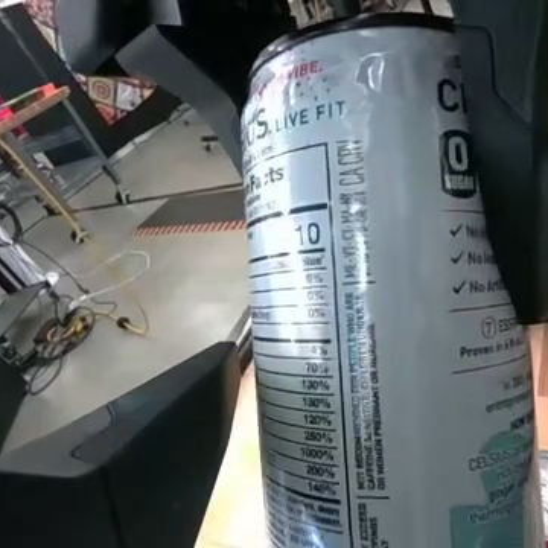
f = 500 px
From the end effector fingertips to the can located at (395, 364) it is 3 centimeters.
